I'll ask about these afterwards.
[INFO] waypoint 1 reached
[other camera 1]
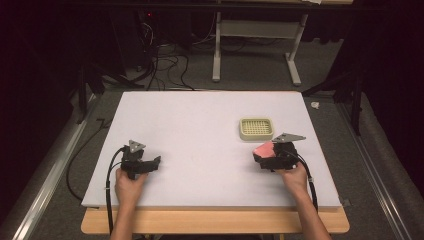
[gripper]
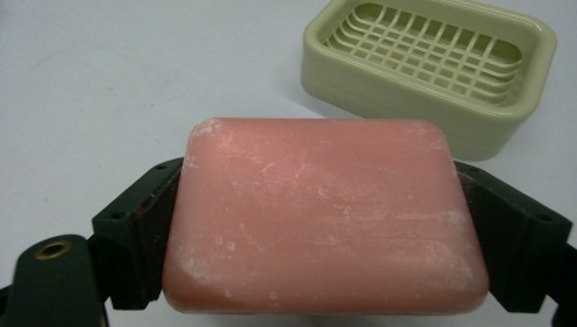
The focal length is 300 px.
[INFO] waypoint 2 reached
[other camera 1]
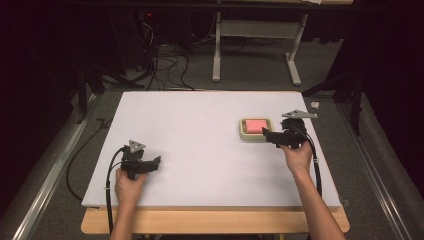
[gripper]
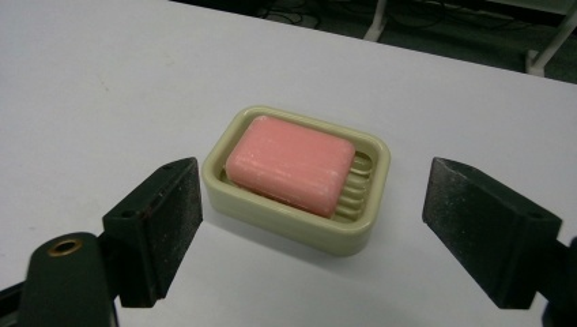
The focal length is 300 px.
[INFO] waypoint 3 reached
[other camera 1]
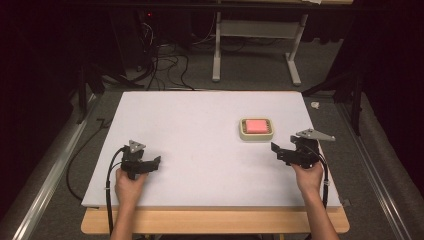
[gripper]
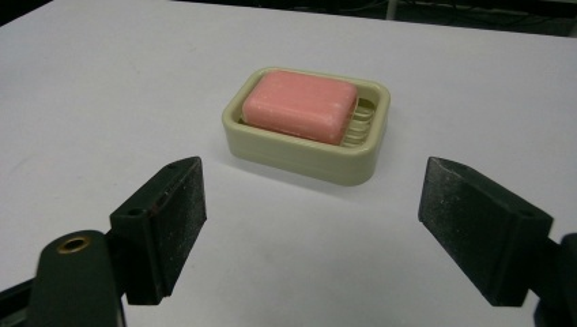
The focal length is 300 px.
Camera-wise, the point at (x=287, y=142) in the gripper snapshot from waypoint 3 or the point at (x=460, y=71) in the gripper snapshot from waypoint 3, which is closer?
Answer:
The point at (x=287, y=142) in the gripper snapshot from waypoint 3.
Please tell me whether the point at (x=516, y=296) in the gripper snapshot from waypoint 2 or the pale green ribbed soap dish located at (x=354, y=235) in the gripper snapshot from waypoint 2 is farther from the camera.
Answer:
The pale green ribbed soap dish located at (x=354, y=235) in the gripper snapshot from waypoint 2.
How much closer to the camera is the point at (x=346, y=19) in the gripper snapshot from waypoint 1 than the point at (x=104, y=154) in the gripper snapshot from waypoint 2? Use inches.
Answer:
2.5 inches.
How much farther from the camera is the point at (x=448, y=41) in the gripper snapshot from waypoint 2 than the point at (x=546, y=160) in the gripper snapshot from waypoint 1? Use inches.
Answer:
55.4 inches.
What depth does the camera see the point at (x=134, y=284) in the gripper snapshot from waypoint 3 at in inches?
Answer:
About 2.7 inches.
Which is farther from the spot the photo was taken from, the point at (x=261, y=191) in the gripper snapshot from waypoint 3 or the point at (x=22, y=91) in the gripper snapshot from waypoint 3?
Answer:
The point at (x=22, y=91) in the gripper snapshot from waypoint 3.
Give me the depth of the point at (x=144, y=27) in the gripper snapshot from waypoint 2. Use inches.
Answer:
About 14.8 inches.
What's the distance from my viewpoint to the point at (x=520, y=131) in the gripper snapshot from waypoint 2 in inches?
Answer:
About 10.3 inches.
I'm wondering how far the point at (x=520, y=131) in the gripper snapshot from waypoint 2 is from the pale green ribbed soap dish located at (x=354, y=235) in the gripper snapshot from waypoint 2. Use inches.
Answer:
About 7.9 inches.
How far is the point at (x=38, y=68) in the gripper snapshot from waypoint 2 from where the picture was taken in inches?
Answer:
About 13.0 inches.
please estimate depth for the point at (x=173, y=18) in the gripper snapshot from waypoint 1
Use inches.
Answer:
About 9.4 inches.
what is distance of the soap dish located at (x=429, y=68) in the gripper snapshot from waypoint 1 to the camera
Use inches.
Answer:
About 6.8 inches.
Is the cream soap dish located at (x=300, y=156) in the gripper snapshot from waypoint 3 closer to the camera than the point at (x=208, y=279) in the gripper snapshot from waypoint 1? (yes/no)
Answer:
No.
